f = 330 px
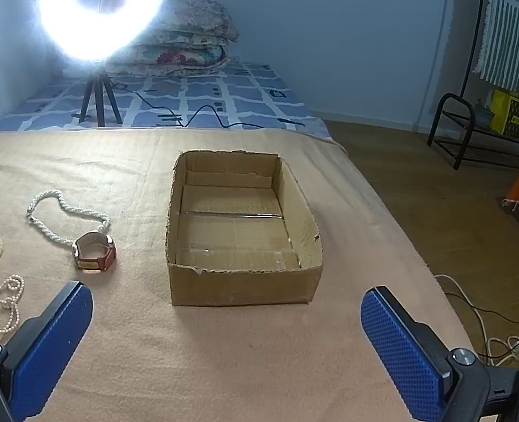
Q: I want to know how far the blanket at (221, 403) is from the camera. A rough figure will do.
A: approx. 26 cm
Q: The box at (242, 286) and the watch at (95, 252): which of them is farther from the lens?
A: the watch
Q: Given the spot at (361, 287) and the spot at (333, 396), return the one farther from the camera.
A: the spot at (361, 287)
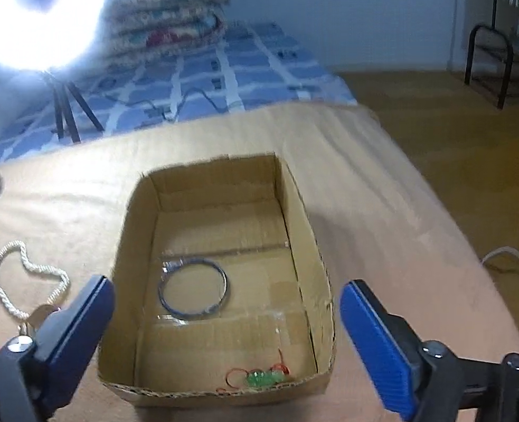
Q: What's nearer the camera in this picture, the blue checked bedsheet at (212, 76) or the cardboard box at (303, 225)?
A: the cardboard box
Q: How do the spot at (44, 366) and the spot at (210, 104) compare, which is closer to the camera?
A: the spot at (44, 366)
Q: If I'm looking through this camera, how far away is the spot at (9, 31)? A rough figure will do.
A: approx. 42 cm
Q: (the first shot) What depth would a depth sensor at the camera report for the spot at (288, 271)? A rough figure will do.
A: approx. 33 cm
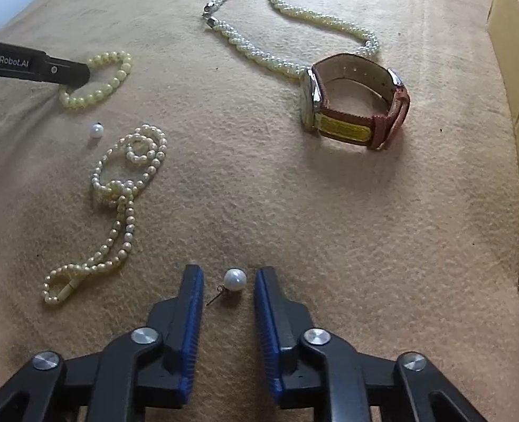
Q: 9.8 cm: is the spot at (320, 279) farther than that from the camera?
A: yes
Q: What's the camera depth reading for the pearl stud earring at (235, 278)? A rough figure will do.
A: approx. 12 cm
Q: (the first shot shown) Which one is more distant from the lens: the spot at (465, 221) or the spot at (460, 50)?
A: the spot at (460, 50)
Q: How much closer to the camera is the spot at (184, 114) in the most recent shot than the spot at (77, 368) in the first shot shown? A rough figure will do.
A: 8 cm
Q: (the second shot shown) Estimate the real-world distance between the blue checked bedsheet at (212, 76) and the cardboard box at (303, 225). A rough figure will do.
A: approx. 69 cm
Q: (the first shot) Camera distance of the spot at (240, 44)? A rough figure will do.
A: approx. 161 cm
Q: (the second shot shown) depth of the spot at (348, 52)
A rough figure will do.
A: approx. 161 cm
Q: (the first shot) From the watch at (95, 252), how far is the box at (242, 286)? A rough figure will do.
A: approx. 20 cm
